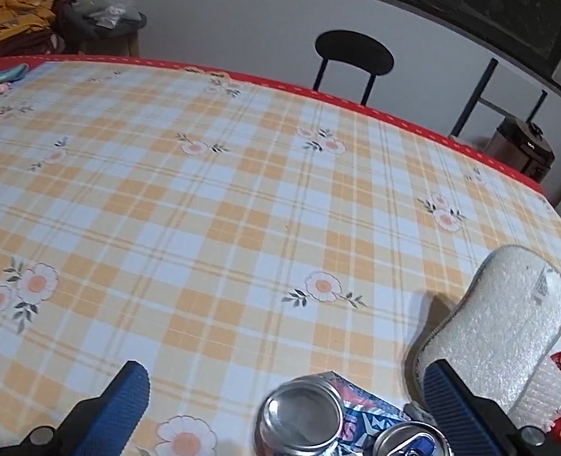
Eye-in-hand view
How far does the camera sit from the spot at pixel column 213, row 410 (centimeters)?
Looks like 19.4 centimetres.
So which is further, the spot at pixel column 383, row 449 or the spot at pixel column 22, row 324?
That would be the spot at pixel column 22, row 324.
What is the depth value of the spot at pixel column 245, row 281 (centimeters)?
About 27.0 centimetres from the camera.
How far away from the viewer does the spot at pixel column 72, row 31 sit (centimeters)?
Somewhere near 79.1 centimetres.
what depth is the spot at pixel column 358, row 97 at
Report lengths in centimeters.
Depth: 133.2 centimetres.
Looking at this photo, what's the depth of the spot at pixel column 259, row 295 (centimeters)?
Estimated at 26.4 centimetres.
